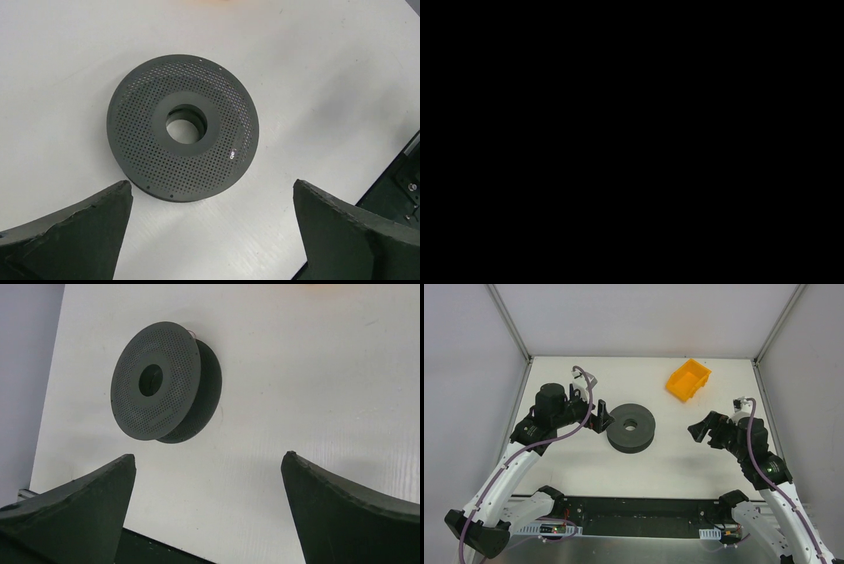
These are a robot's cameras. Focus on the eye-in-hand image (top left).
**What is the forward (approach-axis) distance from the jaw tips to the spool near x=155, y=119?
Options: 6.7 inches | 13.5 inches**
6.7 inches

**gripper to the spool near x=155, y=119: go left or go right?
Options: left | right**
left

